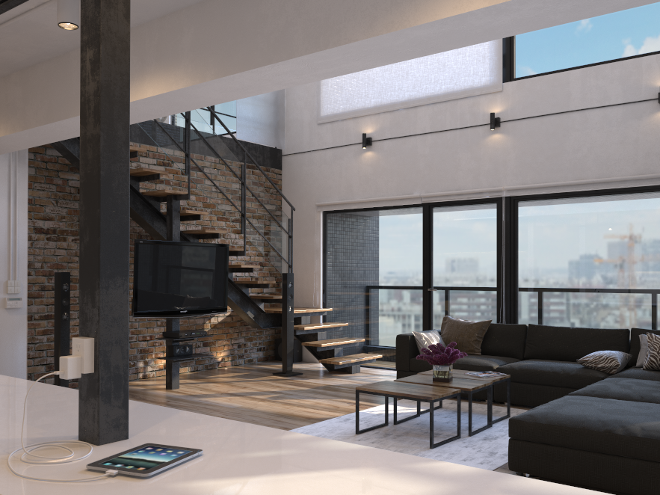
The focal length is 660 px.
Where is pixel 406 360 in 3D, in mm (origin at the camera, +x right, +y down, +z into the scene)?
(770, 1133, 6593)

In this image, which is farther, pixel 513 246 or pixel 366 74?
pixel 366 74

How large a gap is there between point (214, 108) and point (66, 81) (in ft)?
13.6

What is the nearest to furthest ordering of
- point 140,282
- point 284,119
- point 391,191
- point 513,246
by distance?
point 140,282
point 513,246
point 391,191
point 284,119

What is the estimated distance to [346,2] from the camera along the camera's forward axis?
9.97ft

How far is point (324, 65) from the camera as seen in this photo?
3.33 meters

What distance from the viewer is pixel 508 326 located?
22.2 feet

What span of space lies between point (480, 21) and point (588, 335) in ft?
14.1

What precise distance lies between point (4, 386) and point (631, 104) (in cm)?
608

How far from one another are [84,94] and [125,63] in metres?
0.15

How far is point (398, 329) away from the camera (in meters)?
8.17

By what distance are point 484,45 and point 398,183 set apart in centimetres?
185

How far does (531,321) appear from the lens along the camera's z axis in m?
7.17

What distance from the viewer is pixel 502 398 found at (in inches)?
234

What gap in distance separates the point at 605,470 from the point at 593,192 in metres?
3.90

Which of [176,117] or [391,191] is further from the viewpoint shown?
[391,191]

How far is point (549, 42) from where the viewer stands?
715 centimetres

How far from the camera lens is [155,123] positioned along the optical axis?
6.50m

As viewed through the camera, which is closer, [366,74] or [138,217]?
[138,217]

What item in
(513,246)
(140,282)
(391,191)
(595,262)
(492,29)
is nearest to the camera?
(492,29)

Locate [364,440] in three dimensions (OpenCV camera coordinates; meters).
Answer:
(0.24, 1.37, 4.67)

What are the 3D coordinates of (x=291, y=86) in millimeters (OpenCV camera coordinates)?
(-215, -890, 3697)

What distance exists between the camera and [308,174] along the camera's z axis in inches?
357
